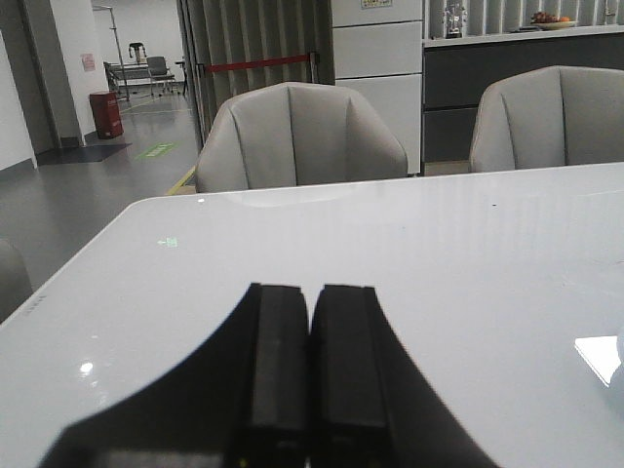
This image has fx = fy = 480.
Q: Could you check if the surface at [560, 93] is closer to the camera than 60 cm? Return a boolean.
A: false
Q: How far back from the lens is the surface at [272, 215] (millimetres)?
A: About 770 mm.
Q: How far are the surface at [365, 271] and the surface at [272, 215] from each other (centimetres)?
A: Around 24.8 cm, point to point.
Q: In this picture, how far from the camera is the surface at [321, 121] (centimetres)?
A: The depth is 116.0 cm.
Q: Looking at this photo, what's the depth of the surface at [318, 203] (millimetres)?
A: Depth: 816 mm.
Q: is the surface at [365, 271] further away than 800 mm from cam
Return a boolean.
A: false
